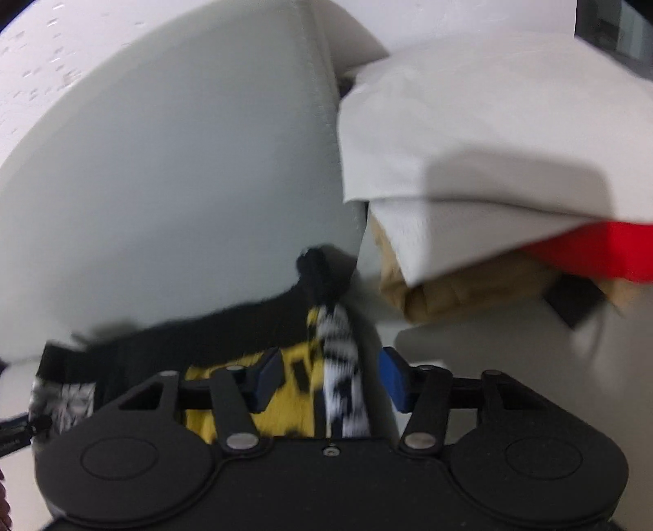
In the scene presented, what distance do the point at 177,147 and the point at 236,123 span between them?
4.8 cm

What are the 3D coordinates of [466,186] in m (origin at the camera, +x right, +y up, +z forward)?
(0.050, 0.038, 0.104)

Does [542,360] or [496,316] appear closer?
[542,360]

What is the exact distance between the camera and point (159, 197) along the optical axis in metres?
0.203

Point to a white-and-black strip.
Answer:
(343, 380)

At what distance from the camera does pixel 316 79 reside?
16.8 centimetres

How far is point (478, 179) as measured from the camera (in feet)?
0.335

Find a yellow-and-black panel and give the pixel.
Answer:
(294, 392)

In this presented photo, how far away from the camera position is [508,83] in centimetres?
10.0

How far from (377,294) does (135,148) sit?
20.8cm

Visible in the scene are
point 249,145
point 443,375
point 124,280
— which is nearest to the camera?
point 443,375

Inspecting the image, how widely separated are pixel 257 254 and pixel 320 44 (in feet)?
0.561

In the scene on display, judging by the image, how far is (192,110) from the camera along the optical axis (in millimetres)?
169

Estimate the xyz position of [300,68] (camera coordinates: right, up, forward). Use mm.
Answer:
(-22, 141, 163)

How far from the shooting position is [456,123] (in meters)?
0.107

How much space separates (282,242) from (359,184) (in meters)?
0.117

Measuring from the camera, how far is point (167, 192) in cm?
20.2

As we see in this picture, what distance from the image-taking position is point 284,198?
8.37 inches

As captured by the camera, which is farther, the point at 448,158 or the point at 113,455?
the point at 448,158
